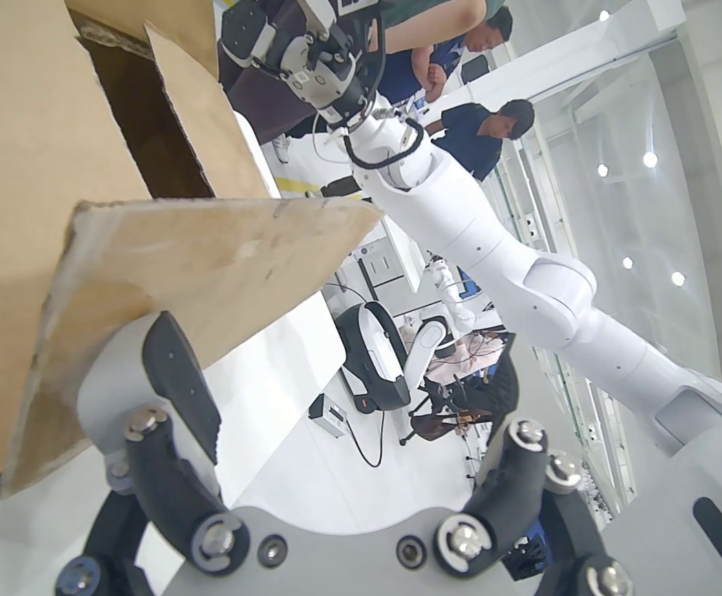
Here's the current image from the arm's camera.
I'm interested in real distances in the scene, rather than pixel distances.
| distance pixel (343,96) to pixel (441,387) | 2560 mm |
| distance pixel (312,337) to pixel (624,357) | 508 mm |
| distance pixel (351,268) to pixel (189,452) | 2989 mm |
